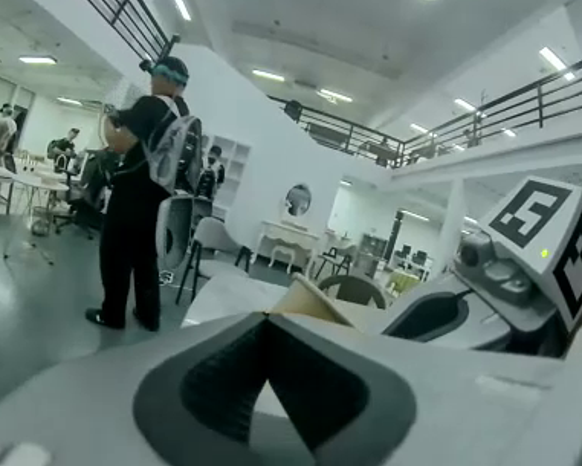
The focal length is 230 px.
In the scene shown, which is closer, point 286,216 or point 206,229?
point 206,229

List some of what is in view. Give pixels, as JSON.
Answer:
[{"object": "container", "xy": [300, 300]}]

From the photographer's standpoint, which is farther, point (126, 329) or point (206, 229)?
point (206, 229)

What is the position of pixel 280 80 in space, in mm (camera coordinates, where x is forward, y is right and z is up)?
(7245, -283, 5495)

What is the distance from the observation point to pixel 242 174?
3712 millimetres

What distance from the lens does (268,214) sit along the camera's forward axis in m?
3.903

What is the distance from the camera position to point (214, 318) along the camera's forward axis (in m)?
0.566

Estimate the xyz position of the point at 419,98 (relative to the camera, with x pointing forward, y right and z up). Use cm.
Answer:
(512.3, 346.8, 339.8)

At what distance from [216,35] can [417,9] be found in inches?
204.91

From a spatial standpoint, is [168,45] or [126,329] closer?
[126,329]

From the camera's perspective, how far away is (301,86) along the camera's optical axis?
7.270 metres

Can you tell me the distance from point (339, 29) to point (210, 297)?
266.72 inches

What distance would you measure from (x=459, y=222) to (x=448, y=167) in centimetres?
97.1

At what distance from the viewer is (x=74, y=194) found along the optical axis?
1.864 m

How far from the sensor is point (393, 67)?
5.265 m

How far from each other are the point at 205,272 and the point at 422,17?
604.6cm

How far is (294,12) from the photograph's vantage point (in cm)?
431.0

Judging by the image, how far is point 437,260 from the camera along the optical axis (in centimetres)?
347.5
